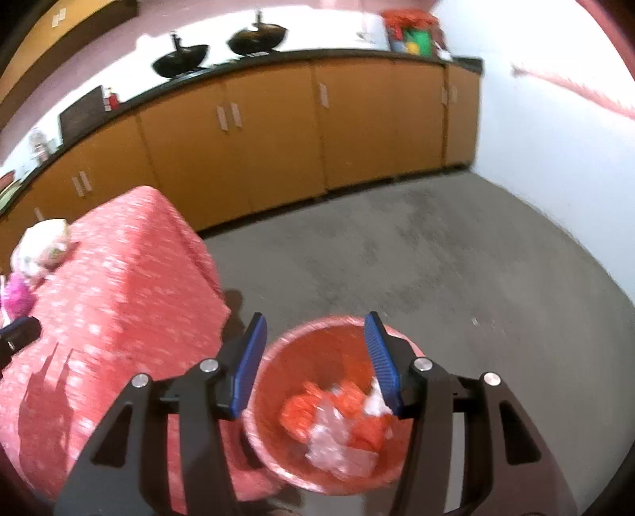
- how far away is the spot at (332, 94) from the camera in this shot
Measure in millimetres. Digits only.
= 898
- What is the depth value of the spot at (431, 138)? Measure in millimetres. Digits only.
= 1187
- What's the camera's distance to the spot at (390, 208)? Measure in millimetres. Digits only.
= 1142
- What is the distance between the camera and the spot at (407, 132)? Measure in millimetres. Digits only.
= 1125
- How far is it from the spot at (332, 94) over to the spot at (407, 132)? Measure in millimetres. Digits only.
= 482
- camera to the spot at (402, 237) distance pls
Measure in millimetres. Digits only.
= 971
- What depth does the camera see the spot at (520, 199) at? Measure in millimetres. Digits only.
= 1114
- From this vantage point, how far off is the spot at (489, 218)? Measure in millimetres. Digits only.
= 1001
